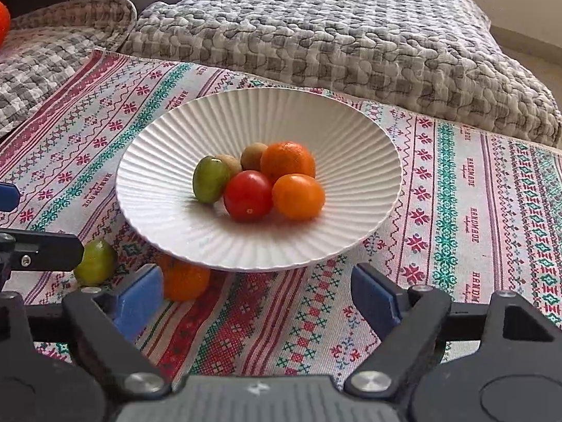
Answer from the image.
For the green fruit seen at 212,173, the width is 0.025 metres.
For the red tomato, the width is 0.034 metres.
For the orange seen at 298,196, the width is 0.035 metres.
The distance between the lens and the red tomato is 0.267 metres.
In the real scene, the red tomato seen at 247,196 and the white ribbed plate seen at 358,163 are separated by 0.094 metres, point to point.
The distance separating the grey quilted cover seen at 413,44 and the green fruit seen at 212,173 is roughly 0.300 metres.
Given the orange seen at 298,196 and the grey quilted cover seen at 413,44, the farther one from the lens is the grey quilted cover.
